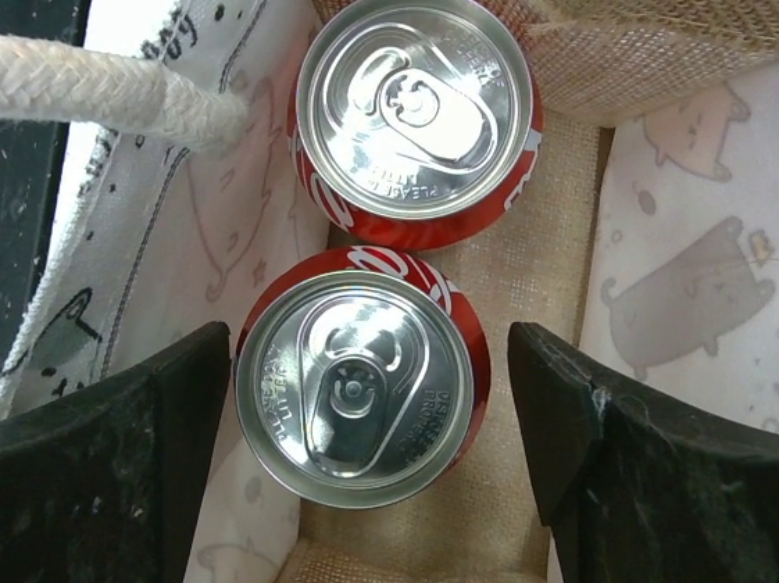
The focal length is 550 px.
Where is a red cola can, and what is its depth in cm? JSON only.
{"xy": [361, 367], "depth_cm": 12.3}
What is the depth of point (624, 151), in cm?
21.4
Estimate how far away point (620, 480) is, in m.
0.081
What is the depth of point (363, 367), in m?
0.123
